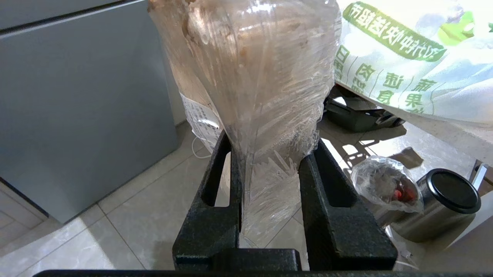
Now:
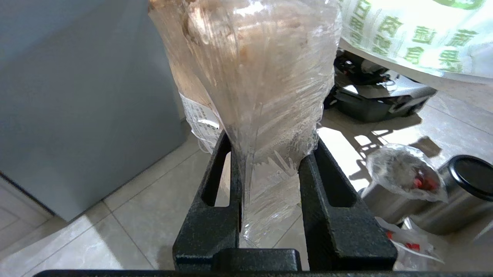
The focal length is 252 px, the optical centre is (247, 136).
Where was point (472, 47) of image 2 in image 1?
[433, 92]
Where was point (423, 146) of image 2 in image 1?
[407, 157]
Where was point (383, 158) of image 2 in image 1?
[366, 170]
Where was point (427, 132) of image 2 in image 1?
[411, 143]
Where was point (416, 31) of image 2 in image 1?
[386, 77]
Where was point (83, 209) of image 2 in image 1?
[77, 212]
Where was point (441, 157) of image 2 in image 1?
[423, 168]
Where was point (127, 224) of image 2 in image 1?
[121, 226]
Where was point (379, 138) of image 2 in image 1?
[366, 148]
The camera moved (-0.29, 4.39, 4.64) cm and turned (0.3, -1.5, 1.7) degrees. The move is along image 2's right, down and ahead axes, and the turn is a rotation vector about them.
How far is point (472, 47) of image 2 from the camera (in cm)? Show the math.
In image 1: (433, 92)
Lens distortion: small
Corrected for the turn = (433, 92) rotated by (-0.3, 1.5, -1.7) degrees = (442, 87)
Disparity in y = 87 - 47 = 40 px
Pixels from centre = 87 - 136 = -49 px
Depth = (focal length * move down - pixels from centre * move ahead) / disparity = (252 * 4.39 - (-49) * 4.64) / 40 = (1106.28 - (-227.36)) / 40 = 1333.64 / 40 = 33.3 cm
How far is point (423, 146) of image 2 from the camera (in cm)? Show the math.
In image 1: (407, 157)
Lens distortion: small
Corrected for the turn = (407, 157) rotated by (-0.3, 1.5, -1.7) degrees = (417, 154)
Disparity in y = 154 - 146 = 8 px, too small to triangulate
Estimated depth ~ 132.9 cm
